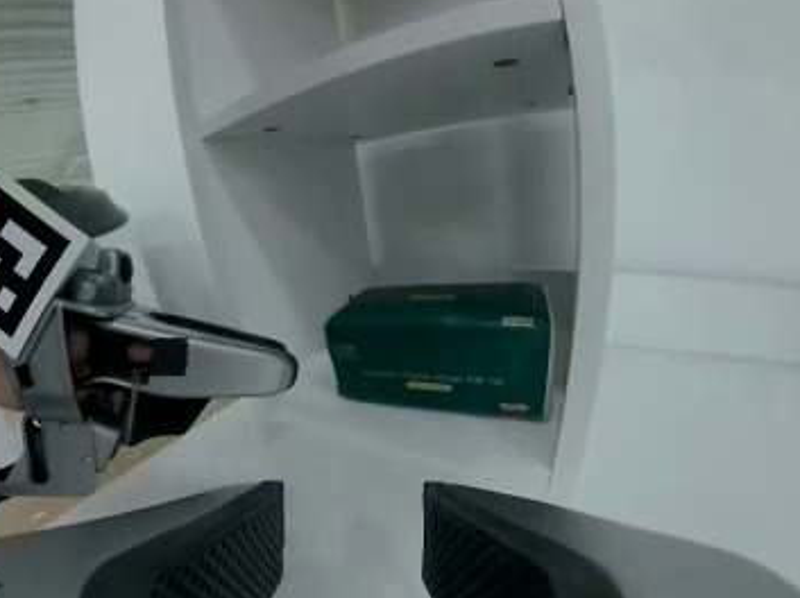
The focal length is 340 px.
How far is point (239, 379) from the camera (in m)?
0.169
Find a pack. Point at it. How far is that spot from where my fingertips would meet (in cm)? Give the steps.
Where the fingertips would meet: at (345, 471), depth ≈ 10.7 cm
Pack: at (440, 345), depth ≈ 22.6 cm
Forward = object depth − fingertip depth = 22.6 − 10.7 = 11.9 cm
Right of the fingertips ≈ 5.7 cm
Down from the fingertips ≈ -3.0 cm
Straight-line distance = √(forward² + right² + down²) = √(11.9² + 5.7² + (-3.0)²) = 13.5 cm
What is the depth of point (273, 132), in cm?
27.1
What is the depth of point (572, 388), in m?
0.159
